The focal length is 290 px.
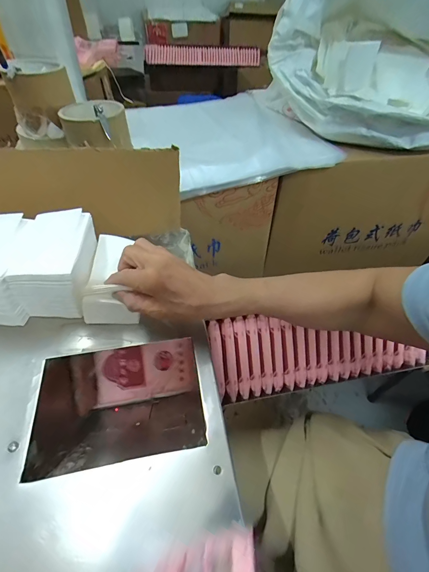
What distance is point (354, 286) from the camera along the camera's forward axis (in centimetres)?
34.9

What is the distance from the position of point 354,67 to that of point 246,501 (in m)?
0.742

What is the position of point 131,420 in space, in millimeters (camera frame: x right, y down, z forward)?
(-118, 190, 404)

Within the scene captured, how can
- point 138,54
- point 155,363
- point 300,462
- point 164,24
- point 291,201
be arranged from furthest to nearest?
point 164,24 → point 138,54 → point 291,201 → point 155,363 → point 300,462

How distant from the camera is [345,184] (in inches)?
23.24

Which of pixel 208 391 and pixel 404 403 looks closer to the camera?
pixel 208 391

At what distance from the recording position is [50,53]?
0.507 m

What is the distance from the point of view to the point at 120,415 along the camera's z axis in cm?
43.1

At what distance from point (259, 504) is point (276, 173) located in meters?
0.534

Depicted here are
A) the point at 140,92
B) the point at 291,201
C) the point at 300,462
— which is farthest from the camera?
the point at 140,92

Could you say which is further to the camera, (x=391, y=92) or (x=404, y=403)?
(x=404, y=403)

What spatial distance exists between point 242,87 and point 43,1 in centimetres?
161.9

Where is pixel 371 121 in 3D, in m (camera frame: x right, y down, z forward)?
(0.280, -0.293, 0.510)

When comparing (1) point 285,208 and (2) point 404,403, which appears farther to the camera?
(2) point 404,403

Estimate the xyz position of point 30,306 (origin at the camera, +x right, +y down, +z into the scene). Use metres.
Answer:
(-0.229, 0.026, 0.358)

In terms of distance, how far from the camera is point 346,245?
711mm

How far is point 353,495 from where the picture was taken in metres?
0.367

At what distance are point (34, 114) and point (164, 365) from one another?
0.452m

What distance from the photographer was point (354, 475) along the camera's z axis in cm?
37.6

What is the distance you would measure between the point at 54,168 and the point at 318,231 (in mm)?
541

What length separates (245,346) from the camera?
0.421 meters

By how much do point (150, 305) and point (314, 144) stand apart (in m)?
0.475

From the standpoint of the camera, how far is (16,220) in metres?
0.350
